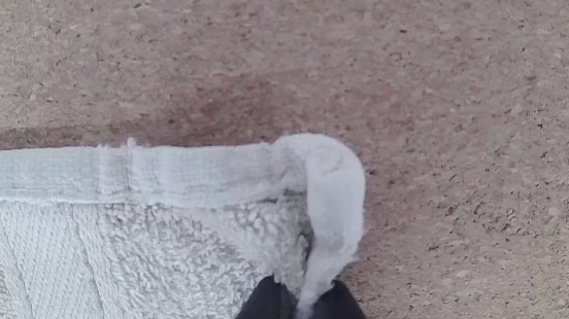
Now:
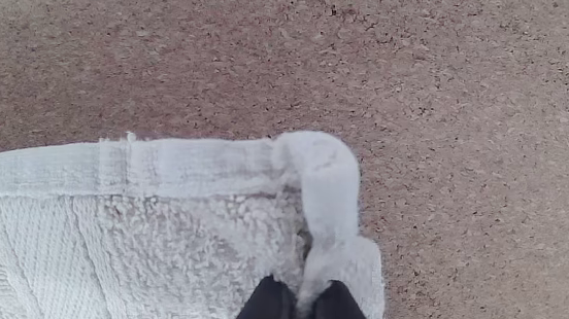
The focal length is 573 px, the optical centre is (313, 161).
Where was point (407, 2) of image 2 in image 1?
[539, 296]
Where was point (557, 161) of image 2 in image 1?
out of view
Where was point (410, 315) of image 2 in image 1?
out of view
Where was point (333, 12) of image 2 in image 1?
out of view
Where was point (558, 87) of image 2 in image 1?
out of view
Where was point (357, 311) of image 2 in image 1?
on the gripper
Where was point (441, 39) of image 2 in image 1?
out of view
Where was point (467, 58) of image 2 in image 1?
out of view
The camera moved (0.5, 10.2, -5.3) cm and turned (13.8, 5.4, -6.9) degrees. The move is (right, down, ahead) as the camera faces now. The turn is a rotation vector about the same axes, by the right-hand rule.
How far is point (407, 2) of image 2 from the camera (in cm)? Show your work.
In image 1: (539, 296)
Lens distortion: too large to triangulate
Depth by eye ~ 15.2 cm
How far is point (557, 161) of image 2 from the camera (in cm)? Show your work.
In image 1: out of view, so can't triangulate
Depth by eye ~ 15.6 cm
